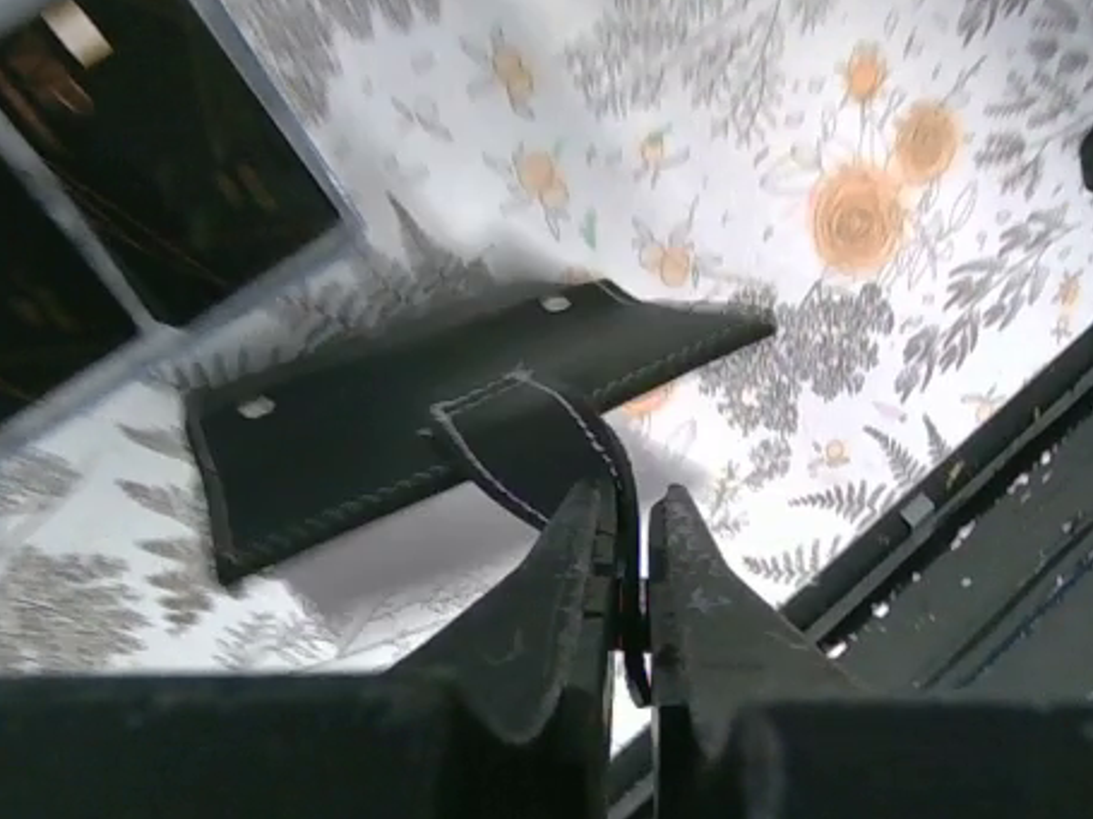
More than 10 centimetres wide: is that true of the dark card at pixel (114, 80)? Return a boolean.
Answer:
false
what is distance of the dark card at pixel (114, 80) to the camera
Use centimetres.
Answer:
26.3 centimetres
